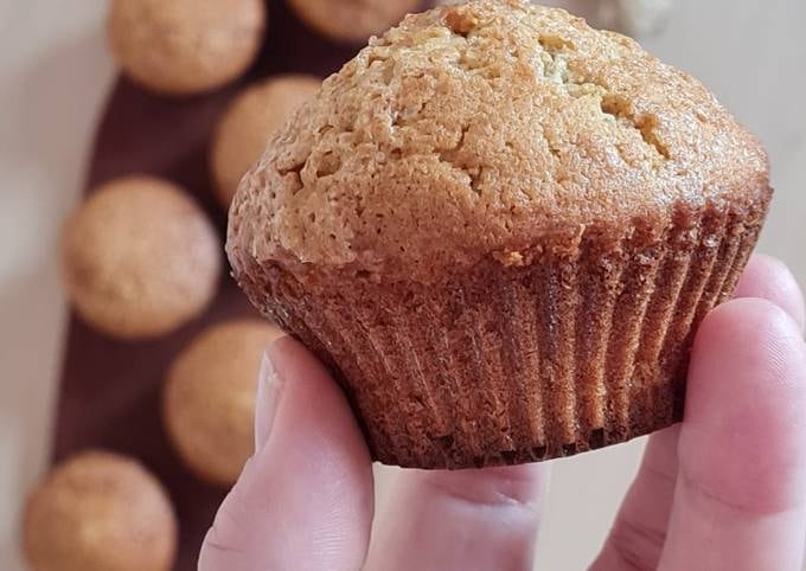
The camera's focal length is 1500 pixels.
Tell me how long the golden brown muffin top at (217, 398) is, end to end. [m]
0.068
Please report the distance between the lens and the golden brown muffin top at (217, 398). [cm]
63.8
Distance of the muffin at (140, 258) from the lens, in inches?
25.2
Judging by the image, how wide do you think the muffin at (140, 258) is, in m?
0.070
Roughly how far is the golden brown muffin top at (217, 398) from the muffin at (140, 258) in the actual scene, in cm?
6.8
